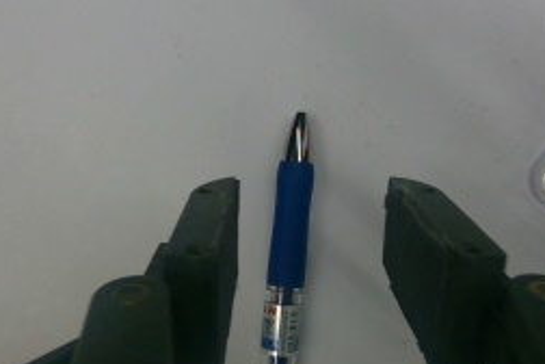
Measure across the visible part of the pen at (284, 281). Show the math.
Actual size ≈ 1.2 cm
Opposite edges: (267, 279), (304, 284)
Apparent size = √((304 - 267)² + (284 - 279)²) = 37 px
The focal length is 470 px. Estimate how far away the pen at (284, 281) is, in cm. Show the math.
Distance = focal length × actual size / apparent size = 470 × 1.2 / 37 = 15.2 cm
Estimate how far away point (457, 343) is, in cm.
7.4
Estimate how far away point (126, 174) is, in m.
0.16
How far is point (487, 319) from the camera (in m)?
0.07
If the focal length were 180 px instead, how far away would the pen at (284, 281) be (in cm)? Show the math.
Distance = focal length × actual size / apparent size = 180 × 1.2 / 37 = 5.8 cm
